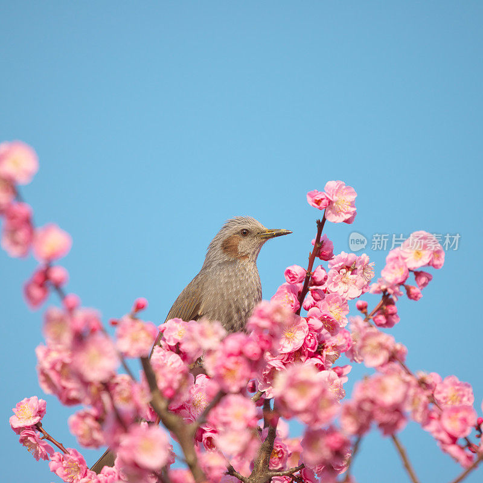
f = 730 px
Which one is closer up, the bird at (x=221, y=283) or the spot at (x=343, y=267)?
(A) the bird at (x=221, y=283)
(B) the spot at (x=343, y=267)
B
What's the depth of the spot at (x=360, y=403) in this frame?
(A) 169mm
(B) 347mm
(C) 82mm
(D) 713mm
B
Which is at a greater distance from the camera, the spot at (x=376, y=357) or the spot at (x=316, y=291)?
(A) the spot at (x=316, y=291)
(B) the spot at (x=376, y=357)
A
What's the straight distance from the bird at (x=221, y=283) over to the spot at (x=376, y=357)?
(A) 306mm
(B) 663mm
A
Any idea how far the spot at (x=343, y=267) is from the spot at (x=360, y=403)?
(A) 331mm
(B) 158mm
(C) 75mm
B
